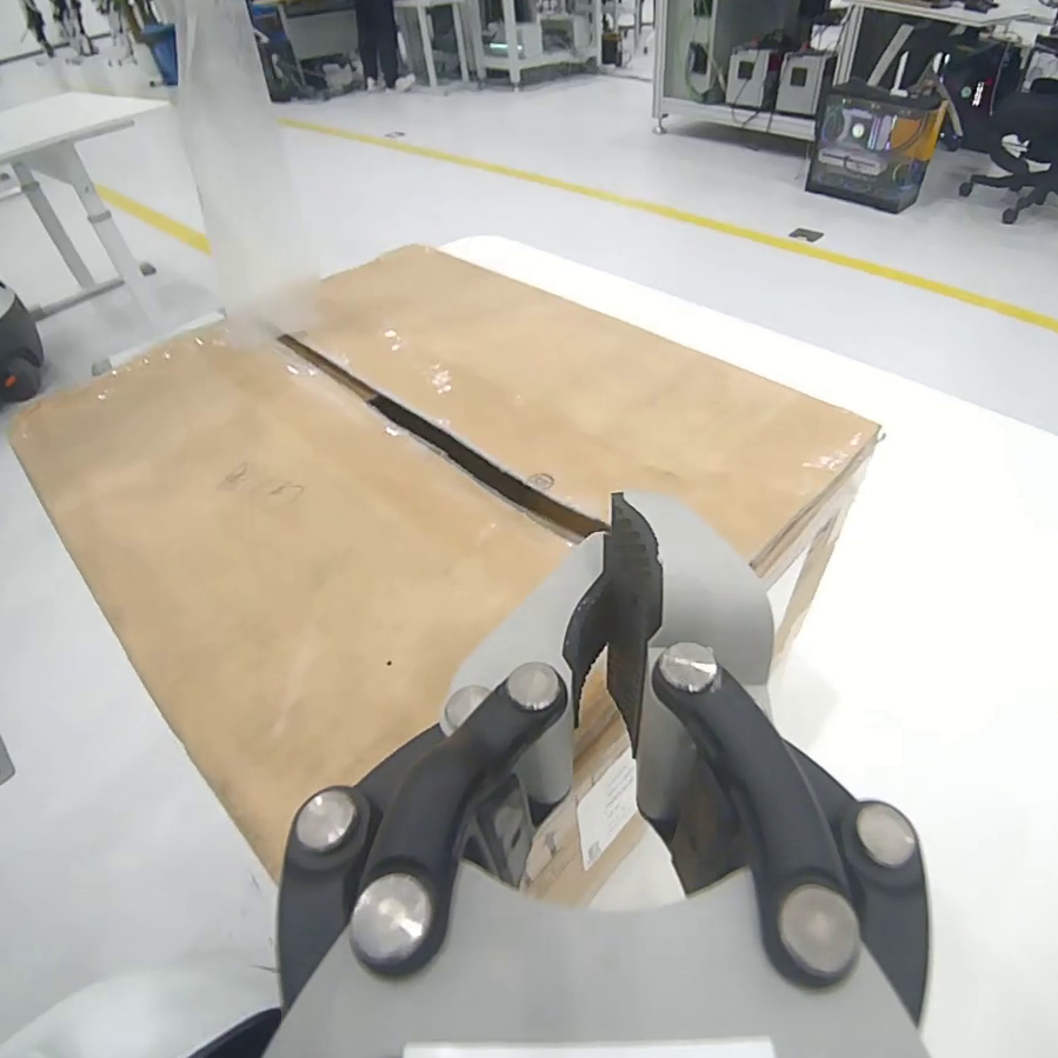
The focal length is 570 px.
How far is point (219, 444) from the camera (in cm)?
22.1
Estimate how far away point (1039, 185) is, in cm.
251.8
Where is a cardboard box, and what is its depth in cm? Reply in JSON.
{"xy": [301, 531], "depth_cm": 19.0}
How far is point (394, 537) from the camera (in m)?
0.186
